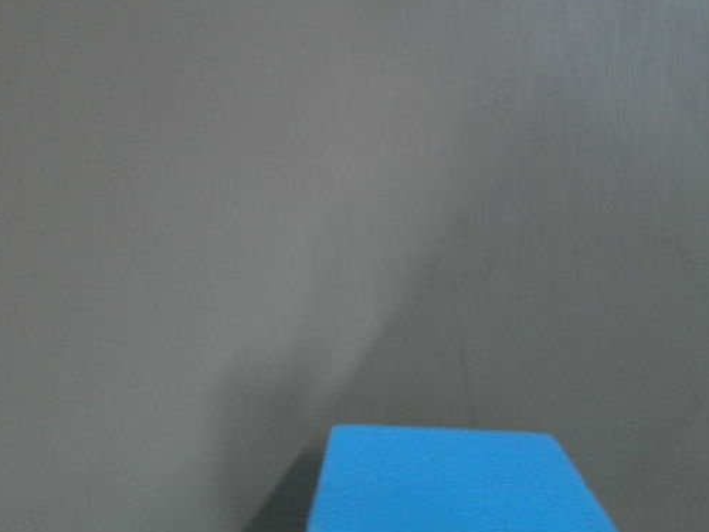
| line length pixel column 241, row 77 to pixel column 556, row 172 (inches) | 3.4 |
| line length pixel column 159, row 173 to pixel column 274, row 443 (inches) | 3.0 |
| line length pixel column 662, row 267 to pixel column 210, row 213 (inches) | 4.7 |
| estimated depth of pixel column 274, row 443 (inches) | 6.8 |
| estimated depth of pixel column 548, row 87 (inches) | 6.6 |
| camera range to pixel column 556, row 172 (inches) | 6.6 |
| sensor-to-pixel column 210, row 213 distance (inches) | 6.8 |
